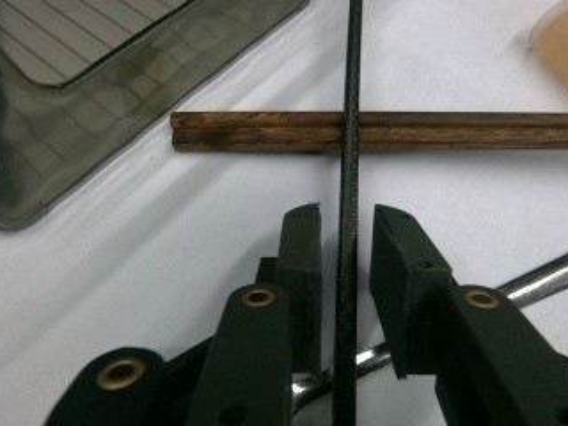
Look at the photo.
distance from camera to the point at [526, 288]? Answer: Somewhere near 0.10 m.
What is the distance between the camera and the point at [139, 215]? Answer: 0.12 m, roughly.
What is the direct line distance between the point at [208, 306] and the point at [279, 189]? Answer: ~0.04 m
So how far is the point at [139, 215] from the point at [403, 359]? Answer: Roughly 0.09 m.
